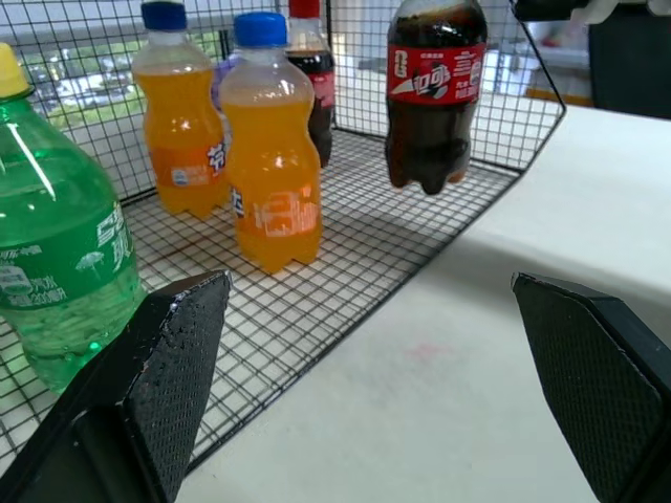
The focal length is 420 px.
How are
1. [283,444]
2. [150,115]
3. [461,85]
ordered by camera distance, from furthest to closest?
[150,115] > [461,85] > [283,444]

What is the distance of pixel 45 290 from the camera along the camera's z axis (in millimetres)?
163

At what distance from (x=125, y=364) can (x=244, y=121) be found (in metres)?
0.208

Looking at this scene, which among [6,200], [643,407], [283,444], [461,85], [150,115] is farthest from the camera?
[150,115]

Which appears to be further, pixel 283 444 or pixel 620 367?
pixel 283 444

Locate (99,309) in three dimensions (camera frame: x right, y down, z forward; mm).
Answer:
(-105, 24, 181)

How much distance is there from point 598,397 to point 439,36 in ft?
0.770

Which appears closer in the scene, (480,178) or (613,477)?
(613,477)

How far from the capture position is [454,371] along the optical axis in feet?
0.733

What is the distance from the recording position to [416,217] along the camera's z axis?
361 millimetres

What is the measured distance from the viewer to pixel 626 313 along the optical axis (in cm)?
7.2

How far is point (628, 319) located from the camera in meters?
0.071

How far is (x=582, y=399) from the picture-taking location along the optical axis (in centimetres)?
7.5

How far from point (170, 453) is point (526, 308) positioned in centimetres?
8.0

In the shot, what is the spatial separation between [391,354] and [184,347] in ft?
0.573

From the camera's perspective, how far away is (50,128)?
6.49 inches

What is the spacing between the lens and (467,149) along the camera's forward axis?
293 millimetres

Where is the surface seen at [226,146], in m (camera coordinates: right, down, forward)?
(-0.090, -0.089, 0.339)

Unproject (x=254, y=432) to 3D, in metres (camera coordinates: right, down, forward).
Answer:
(-0.038, 0.083, 0.192)

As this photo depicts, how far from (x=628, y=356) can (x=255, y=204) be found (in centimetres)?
22.7

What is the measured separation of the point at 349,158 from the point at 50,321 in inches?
13.99

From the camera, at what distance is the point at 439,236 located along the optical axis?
1.103ft

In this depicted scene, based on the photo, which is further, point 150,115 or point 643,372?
point 150,115
